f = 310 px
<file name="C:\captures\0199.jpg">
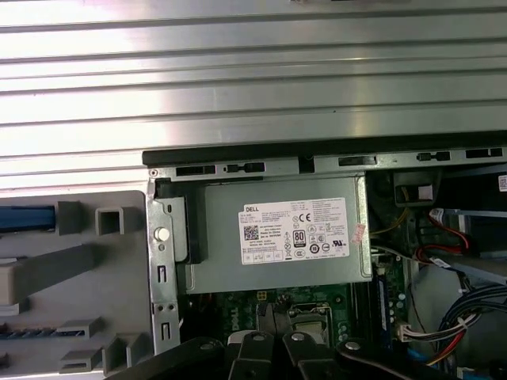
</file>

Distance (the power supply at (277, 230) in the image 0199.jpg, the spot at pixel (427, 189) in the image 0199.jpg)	11.5 cm
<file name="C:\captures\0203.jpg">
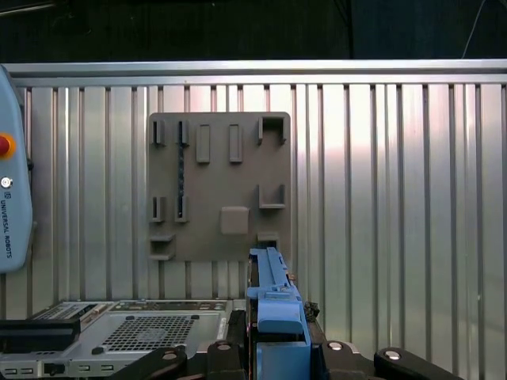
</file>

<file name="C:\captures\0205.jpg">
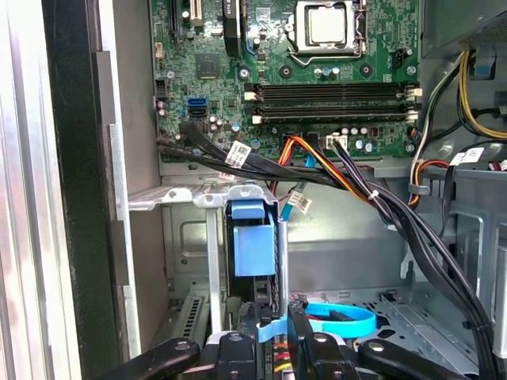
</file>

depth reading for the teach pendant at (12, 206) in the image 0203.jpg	42.3 cm
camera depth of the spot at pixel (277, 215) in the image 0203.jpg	45.7 cm
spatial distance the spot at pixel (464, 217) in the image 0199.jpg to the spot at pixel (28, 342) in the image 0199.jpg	50.2 cm
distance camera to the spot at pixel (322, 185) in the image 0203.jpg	46.5 cm
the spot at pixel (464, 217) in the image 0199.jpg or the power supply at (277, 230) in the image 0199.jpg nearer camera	the power supply at (277, 230) in the image 0199.jpg
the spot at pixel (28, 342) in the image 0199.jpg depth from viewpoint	36.3 cm
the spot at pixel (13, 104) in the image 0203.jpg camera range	42.5 cm
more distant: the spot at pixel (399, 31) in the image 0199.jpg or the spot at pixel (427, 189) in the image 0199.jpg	the spot at pixel (399, 31) in the image 0199.jpg
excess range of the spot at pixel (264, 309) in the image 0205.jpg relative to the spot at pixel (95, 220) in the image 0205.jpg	2.2 cm
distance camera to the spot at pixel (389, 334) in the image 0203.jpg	46.5 cm
